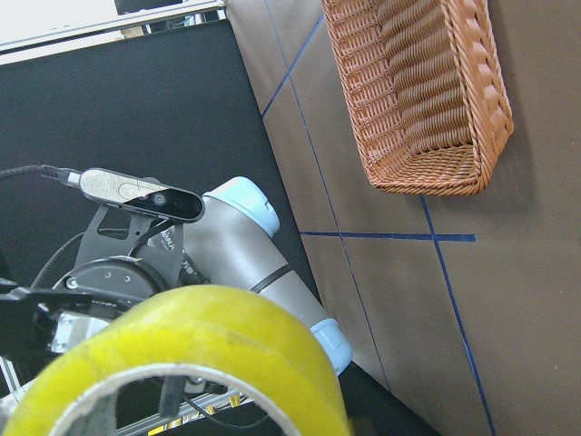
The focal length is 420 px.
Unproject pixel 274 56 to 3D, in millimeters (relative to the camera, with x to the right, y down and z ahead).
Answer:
(-42, -395, 1038)

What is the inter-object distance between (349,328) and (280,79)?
0.693m

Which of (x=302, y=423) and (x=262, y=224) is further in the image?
(x=262, y=224)

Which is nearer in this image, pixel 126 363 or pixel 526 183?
pixel 126 363

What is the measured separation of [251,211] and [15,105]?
1.115m

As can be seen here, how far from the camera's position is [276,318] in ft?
0.396

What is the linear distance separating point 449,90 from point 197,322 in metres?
0.436

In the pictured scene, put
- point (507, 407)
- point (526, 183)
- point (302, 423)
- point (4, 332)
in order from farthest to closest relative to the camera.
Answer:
point (507, 407) → point (526, 183) → point (4, 332) → point (302, 423)

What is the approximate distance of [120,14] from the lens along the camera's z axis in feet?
4.102

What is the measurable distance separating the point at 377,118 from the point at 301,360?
0.506 m

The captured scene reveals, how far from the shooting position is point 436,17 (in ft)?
1.468

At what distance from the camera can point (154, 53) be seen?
1303 millimetres

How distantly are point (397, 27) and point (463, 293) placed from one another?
0.361 metres

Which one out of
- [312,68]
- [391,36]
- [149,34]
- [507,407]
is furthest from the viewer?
[149,34]

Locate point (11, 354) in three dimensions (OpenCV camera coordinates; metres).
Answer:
(-0.166, 0.082, 0.248)

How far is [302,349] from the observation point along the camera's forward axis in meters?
0.115

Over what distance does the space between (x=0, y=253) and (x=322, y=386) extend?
1379 millimetres

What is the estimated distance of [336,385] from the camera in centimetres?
12.0

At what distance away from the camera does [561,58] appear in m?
0.336

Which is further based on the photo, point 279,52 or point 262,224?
point 279,52

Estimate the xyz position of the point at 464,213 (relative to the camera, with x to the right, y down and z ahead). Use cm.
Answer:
(21.4, -0.5, 52.1)

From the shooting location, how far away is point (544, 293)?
1.432 ft

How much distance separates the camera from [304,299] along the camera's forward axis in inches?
17.35
